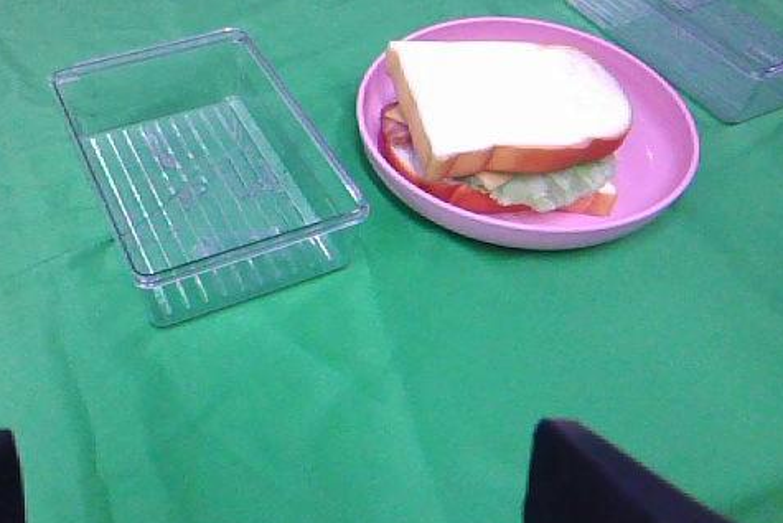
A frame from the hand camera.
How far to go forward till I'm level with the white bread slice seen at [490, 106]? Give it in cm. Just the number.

38.1

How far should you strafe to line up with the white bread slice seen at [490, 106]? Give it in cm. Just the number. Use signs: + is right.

+13.4

